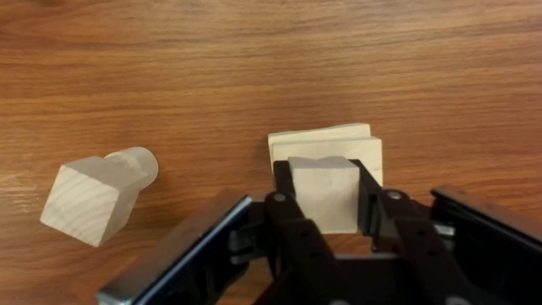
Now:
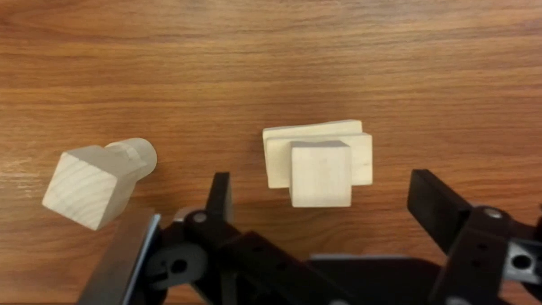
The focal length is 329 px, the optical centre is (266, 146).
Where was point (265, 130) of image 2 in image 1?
[270, 136]
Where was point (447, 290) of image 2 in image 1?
on the gripper
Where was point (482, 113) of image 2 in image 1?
[490, 111]
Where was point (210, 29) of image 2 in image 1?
[210, 33]
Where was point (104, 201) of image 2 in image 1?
[107, 214]
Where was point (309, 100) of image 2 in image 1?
[313, 103]
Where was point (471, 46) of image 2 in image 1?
[477, 44]
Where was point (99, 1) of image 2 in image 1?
[96, 7]
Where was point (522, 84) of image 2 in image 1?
[530, 81]
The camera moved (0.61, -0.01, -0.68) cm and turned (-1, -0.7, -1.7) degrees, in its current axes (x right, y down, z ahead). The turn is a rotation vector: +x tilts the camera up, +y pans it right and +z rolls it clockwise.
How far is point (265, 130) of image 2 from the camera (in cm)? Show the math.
Match in image 1: (270, 136)
Lens distortion: small
Without the rotation = (270, 136) rotated by (1, 0.7, 1.7) degrees = (274, 130)
Shift in x = 274 - 265 = 9 px, too small to triangulate
Depth by eye ~ 21.6 cm
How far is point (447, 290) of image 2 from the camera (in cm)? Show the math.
Match in image 1: it moves with the camera, so can't triangulate
Depth by eye ~ 7.5 cm
